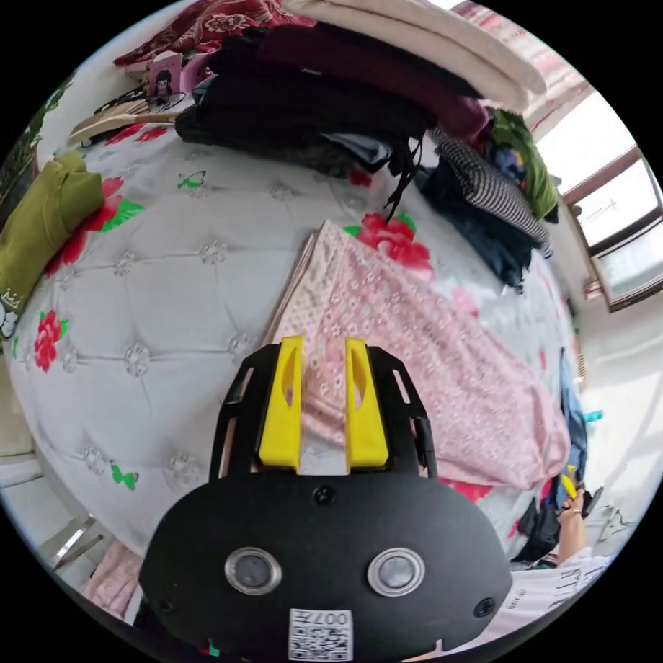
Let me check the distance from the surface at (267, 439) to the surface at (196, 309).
0.18 m
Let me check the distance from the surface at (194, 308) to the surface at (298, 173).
0.27 m
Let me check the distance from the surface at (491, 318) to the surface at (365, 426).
0.43 m
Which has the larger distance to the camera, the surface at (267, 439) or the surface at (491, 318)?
The surface at (491, 318)
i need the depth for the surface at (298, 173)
0.28 m
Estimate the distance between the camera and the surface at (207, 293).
0.19 m
